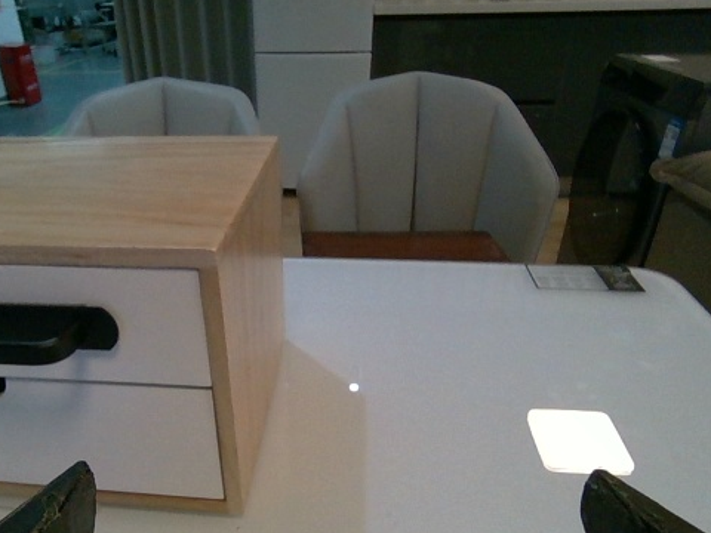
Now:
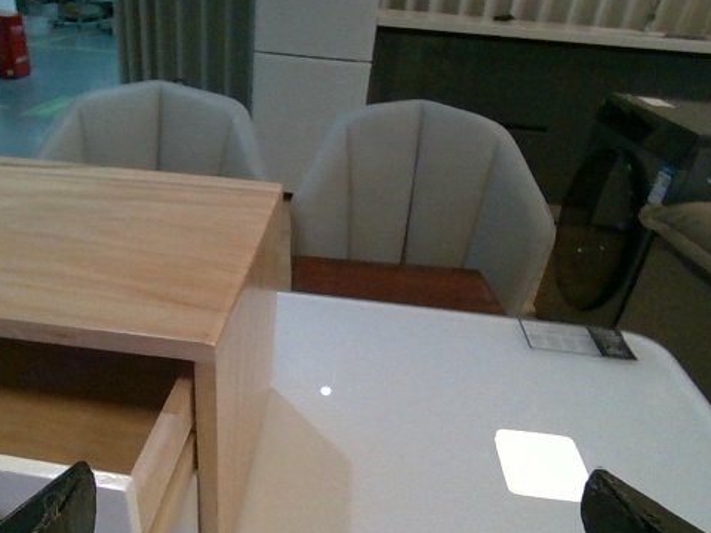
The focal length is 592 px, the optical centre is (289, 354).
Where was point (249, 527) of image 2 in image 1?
[270, 458]
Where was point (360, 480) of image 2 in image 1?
[375, 413]
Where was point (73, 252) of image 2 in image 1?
[85, 197]
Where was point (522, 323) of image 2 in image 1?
[528, 267]
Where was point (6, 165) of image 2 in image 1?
[21, 142]
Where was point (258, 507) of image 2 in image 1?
[278, 441]
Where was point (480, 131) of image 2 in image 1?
[478, 95]
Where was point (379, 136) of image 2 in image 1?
[378, 110]
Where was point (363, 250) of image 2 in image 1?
[372, 223]
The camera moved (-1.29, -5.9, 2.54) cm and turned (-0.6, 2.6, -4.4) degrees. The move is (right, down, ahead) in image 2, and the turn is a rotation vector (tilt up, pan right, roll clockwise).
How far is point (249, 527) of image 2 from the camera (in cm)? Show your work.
In image 1: (270, 458)
Lens distortion: small
With the camera's turn undone = (270, 458) rotated by (0.6, -2.6, 4.4) degrees = (235, 449)
Disparity in y = 449 - 527 = -78 px
Pixels from centre = 449 - 354 = 95 px
Depth = (focal length * move down - pixels from centre * move ahead) / disparity = (592 * (-5.9) - 95 * 2.54) / (-78) = (-3492.8 - 241.3) / (-78) = -3734.1 / (-78) = 47.9 cm
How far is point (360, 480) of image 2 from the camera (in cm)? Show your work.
In image 1: (375, 413)
Lens distortion: small
With the camera's turn undone = (375, 413) rotated by (0.6, -2.6, 4.4) degrees = (343, 412)
Disparity in y = 412 - 480 = -68 px
Pixels from centre = 412 - 354 = 58 px
Depth = (focal length * move down - pixels from centre * move ahead) / disparity = (592 * (-5.9) - 58 * 2.54) / (-68) = (-3492.8 - 147.32) / (-68) = -3640.12 / (-68) = 53.5 cm
